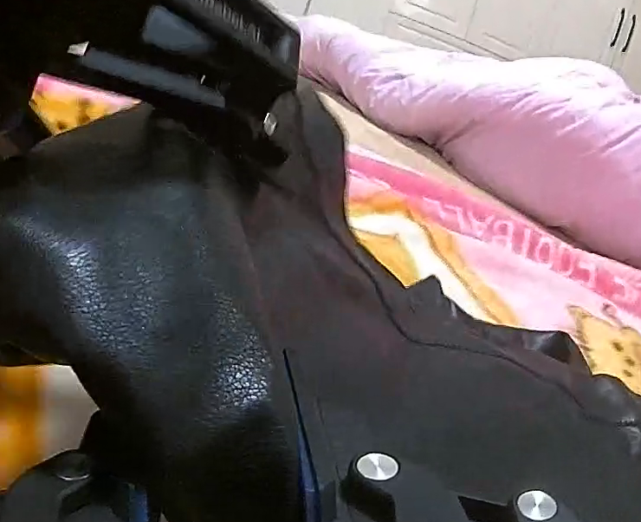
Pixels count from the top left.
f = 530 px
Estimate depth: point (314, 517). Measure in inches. Somewhere near 3 in.
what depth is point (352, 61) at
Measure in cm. Roughly 106 cm from the viewpoint.
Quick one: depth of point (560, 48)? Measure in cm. It's about 238 cm away.
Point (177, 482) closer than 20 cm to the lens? Yes.
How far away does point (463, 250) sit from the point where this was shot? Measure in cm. Its depth is about 54 cm.
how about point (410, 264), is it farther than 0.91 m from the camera No.
